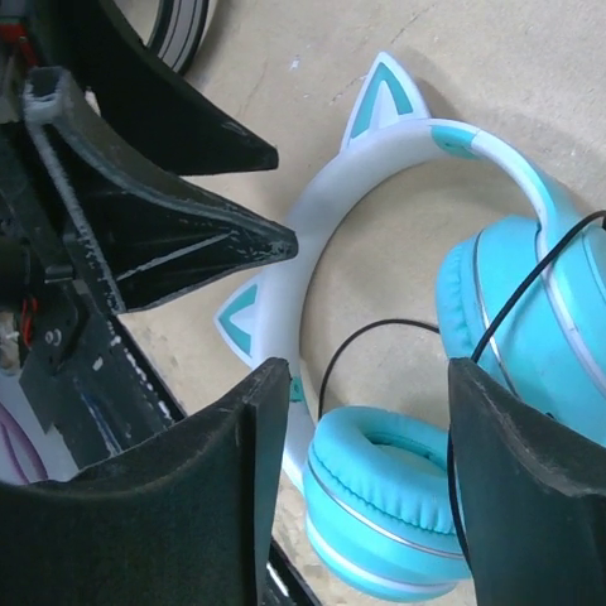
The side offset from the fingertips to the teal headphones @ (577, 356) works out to 6 centimeters to the right.
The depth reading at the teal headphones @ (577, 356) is 16 centimeters.
